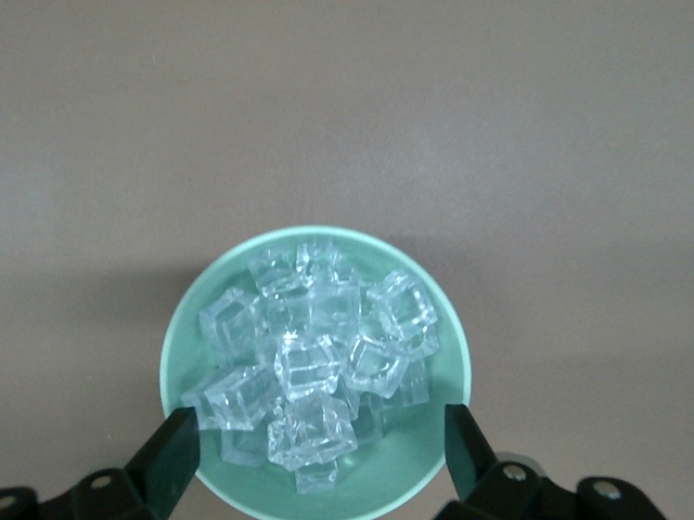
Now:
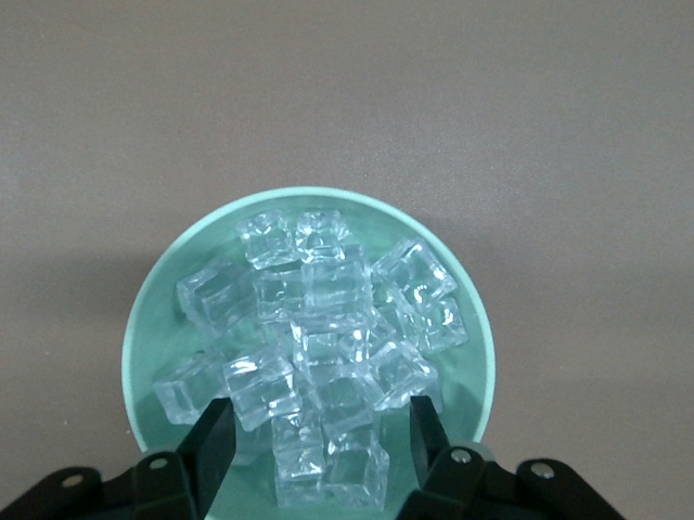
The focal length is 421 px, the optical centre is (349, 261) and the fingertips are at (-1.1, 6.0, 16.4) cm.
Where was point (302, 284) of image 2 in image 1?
[304, 308]
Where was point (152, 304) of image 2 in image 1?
[183, 328]
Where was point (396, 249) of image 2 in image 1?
[383, 276]
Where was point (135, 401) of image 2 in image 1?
[170, 406]
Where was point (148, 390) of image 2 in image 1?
[181, 398]
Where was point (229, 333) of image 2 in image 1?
[245, 351]
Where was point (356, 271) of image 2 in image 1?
[349, 295]
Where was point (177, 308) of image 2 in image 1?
[201, 331]
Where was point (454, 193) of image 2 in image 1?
[433, 213]
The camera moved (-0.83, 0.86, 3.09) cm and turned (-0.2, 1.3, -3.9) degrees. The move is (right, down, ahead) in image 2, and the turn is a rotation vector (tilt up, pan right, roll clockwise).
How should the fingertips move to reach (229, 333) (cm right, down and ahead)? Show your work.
Match in image 1: (245, 351)
Lens distortion: small
Corrected for the turn = (245, 351) rotated by (0.2, -1.3, 3.9) degrees = (229, 342)
Disparity in y = 342 - 333 = 9 px, too small to triangulate
Depth ≈ 16.9 cm
Right of the camera = (x - centre x) * depth / focal length = (229 - 349) * 16.9 / 421 = -4.8 cm
Down from the camera = (y - centre y) * depth / focal length = (333 - 261) * 16.9 / 421 = 2.9 cm
From the fingertips = (right, down, depth) - fingertips = (-4.8, 2.9, 16.9) - (-1.1, 6.0, 16.4) = (-3.7, -3.1, 0.5) cm
Between the fingers? no
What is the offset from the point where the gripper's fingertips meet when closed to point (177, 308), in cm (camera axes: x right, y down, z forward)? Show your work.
Match in image 1: (201, 331)
Lens distortion: small
Corrected for the turn = (201, 331) rotated by (0.2, -1.3, 3.9) degrees = (186, 319)
Disparity in y = 319 - 308 = 11 px
Pixels from centre = 319 - 261 = 58 px
Depth = (focal length * move down - pixels from centre * move ahead) / disparity = (421 * 0.86 - 58 * 3.09) / 11 = (362.06 - 179.22) / 11 = 182.84 / 11 = 16.6 cm
Right of the camera = (x - centre x) * depth / focal length = (177 - 349) * 16.6 / 421 = -6.8 cm
Down from the camera = (y - centre y) * depth / focal length = (308 - 261) * 16.6 / 421 = 1.9 cm
From the fingertips = (right, down, depth) - fingertips = (-6.8, 1.9, 16.6) - (-1.1, 6.0, 16.4) = (-5.7, -4.1, 0.2) cm
Between the fingers? no
